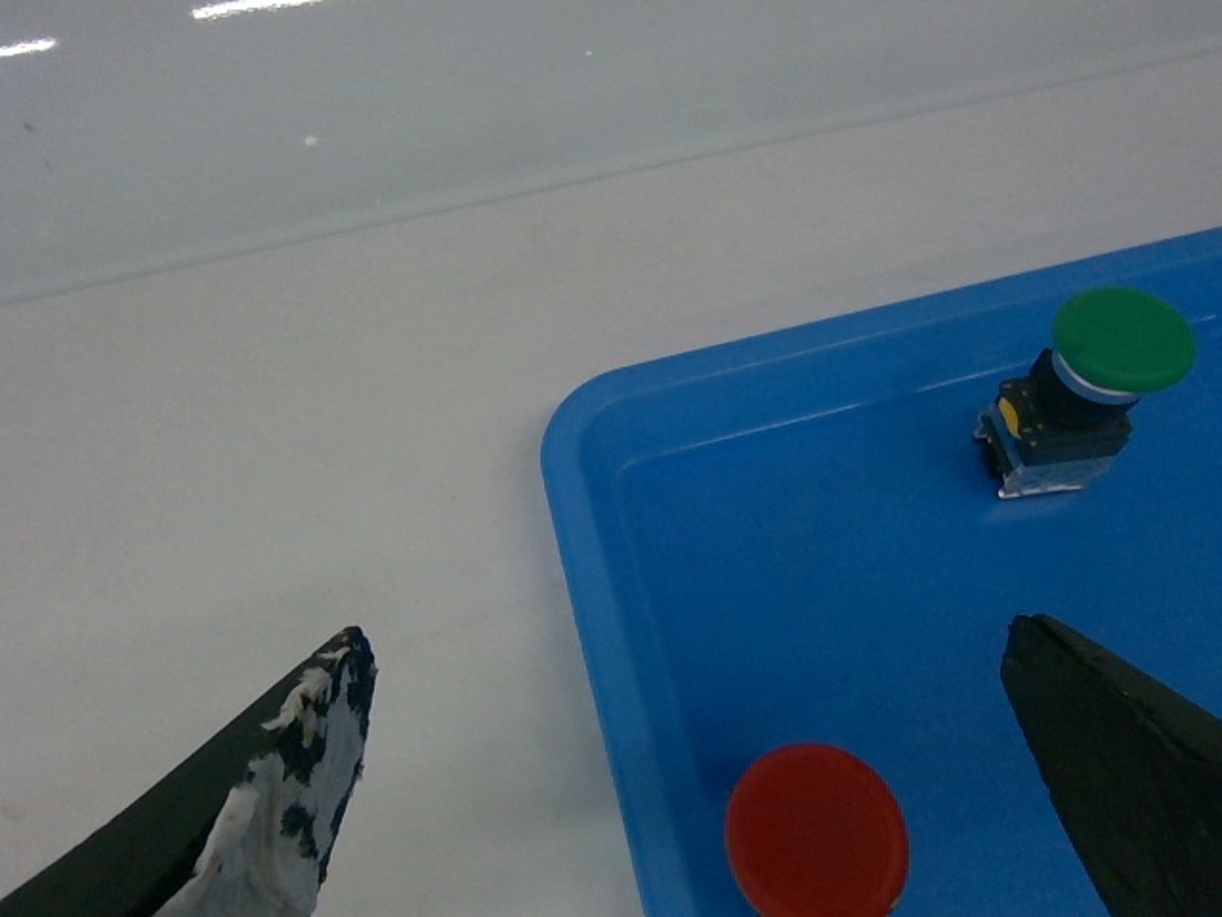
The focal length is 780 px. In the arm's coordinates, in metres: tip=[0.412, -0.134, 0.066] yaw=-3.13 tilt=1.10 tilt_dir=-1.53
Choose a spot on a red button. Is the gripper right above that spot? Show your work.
Red button: pixel (816, 835)
Spot straight below the gripper: (693, 827)
Error right in the image ≈ 0.025 m
Error up in the image ≈ -0.010 m
Image right, in the arm's axes = (cos(yaw), sin(yaw)) = (cos(-3.13), sin(-3.13)) = (-1.000, -0.012)
Image up, in the arm's axes = (-sin(yaw), cos(yaw)) = (0.012, -1.000)
Move = error right × image right + error up × image up = 0.025 × (-1.000, -0.012) + (-0.010) × (0.012, -1.000) = (-0.025, 0.010) m
New position = tip + move = (0.412, -0.134) + (-0.025, 0.010) = (0.387, -0.124) m
Length of the move = √((-0.025)² + 0.010²) = 0.027 m
Lined up (within 0.02 m)? 0.027 ≥ 0.02, so no
